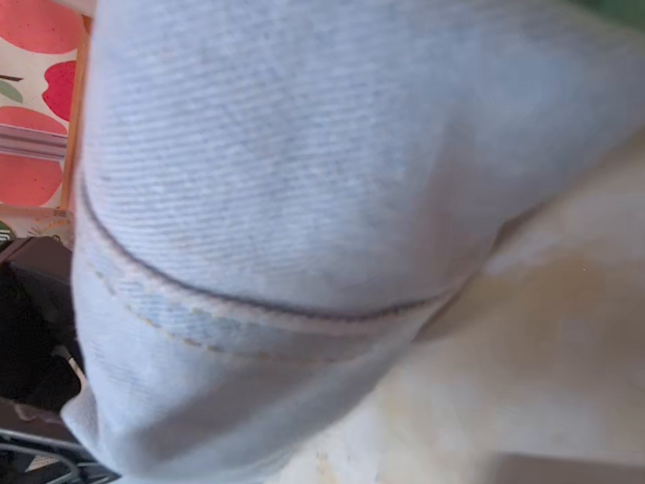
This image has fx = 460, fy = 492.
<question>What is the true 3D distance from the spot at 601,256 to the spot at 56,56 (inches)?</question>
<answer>29.0 inches</answer>
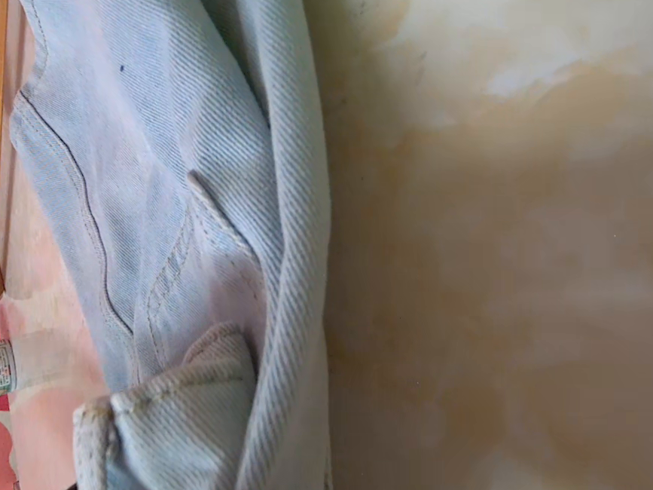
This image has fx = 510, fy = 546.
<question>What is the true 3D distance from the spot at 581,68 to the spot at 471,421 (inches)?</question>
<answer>2.8 inches</answer>
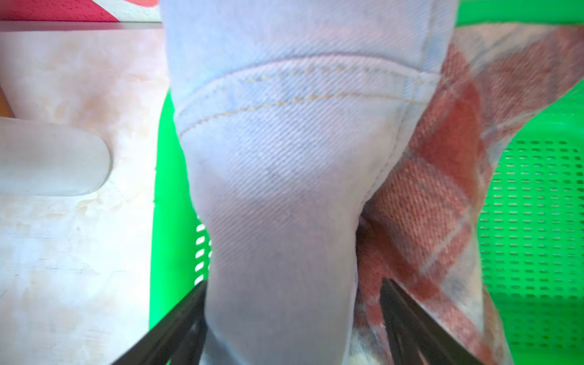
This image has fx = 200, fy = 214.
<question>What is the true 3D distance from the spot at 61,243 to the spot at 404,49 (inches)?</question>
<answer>13.4 inches</answer>
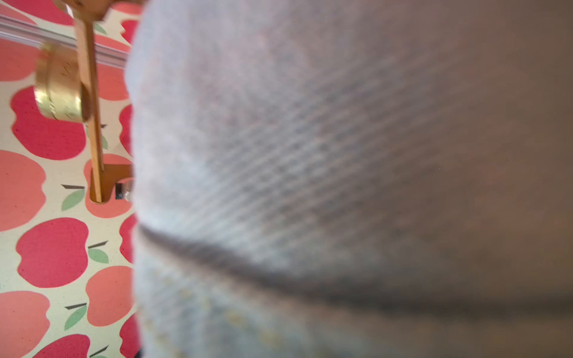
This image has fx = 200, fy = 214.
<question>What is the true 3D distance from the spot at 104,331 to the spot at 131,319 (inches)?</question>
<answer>2.8 inches</answer>
